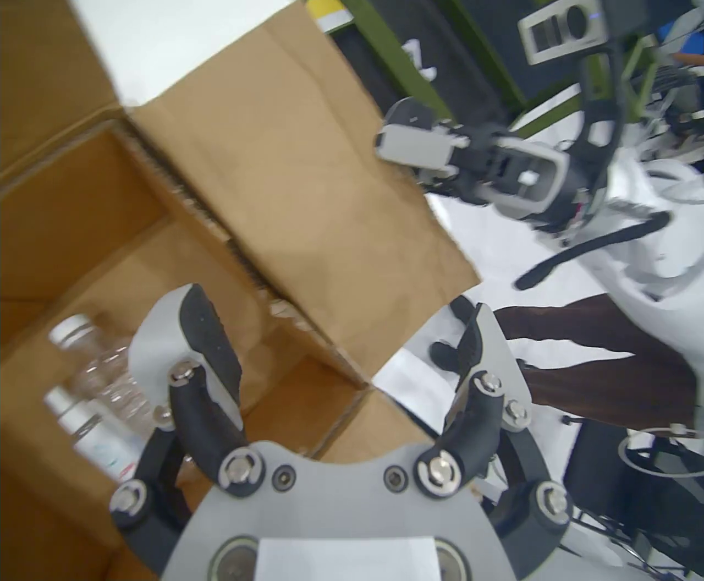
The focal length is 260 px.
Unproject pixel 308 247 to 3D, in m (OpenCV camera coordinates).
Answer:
(-0.023, -0.031, 0.176)

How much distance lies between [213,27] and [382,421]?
19.25 inches

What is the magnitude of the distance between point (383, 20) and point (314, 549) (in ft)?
2.97

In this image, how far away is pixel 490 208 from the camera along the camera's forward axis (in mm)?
1379

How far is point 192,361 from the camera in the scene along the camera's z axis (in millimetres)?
80

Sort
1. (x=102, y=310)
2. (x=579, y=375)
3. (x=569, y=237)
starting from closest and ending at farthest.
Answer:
(x=569, y=237), (x=102, y=310), (x=579, y=375)

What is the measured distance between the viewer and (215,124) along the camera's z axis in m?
0.15

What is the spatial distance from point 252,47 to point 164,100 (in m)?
0.06

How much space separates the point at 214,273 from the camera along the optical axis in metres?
0.29

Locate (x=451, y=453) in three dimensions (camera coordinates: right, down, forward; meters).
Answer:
(0.026, 0.038, 0.061)

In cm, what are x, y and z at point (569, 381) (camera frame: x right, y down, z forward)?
(69.0, 26.6, 76.1)

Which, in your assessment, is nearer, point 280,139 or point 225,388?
point 225,388

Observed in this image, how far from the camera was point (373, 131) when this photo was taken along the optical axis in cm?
17.6

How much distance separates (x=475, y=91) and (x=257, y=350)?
986mm

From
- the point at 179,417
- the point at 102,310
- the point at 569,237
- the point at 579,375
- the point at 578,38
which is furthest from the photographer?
the point at 579,375

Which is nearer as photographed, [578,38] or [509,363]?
[509,363]

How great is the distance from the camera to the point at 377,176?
0.598ft

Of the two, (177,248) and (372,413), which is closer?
(372,413)

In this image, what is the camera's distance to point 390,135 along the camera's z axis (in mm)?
167

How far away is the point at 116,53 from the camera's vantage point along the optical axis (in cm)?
26.5

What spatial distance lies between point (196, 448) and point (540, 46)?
0.919 ft

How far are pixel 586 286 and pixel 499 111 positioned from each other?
4.655 feet

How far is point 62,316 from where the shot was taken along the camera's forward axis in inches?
9.37
